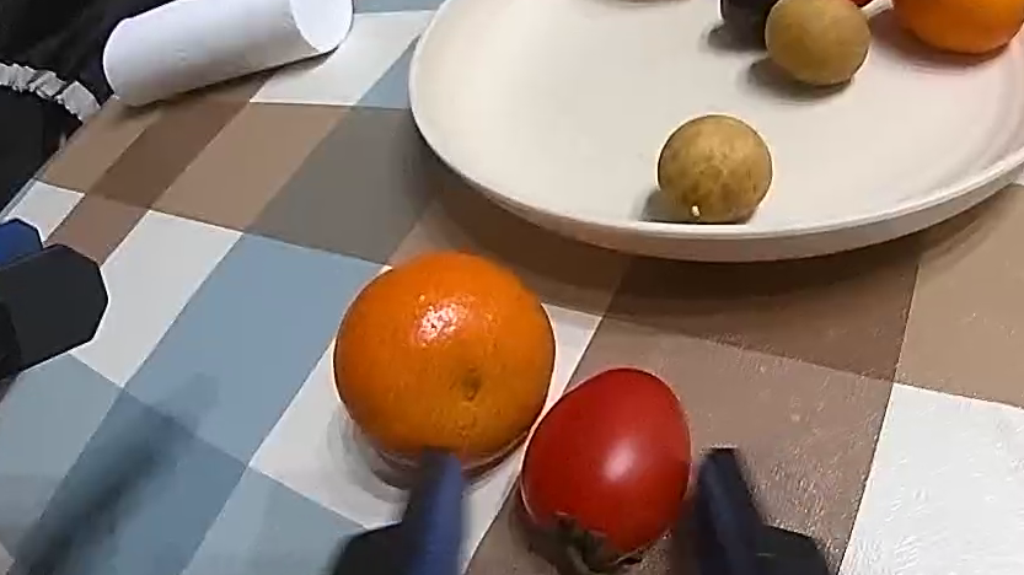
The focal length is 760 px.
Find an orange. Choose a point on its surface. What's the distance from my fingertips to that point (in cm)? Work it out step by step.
Where the fingertips would meet: pixel (582, 497), depth ~ 12.9 cm
Orange: pixel (448, 345), depth ~ 14.1 cm
Ahead = object depth - fingertip depth = 14.1 - 12.9 = 1.2 cm
Right of the fingertips ~ -2.5 cm
Down from the fingertips ~ -2.6 cm
Total distance = sqrt(ahead**2 + right**2 + down**2) = sqrt(1.2**2 + (-2.5)**2 + (-2.6)**2) = 3.8 cm
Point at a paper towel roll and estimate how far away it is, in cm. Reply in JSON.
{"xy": [290, 12], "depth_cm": 28.8}
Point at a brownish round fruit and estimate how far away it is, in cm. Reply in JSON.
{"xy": [816, 35], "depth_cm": 19.9}
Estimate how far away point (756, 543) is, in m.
0.10
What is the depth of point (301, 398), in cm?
19.3
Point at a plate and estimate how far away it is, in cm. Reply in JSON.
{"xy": [556, 73], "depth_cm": 24.7}
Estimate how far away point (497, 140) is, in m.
0.22
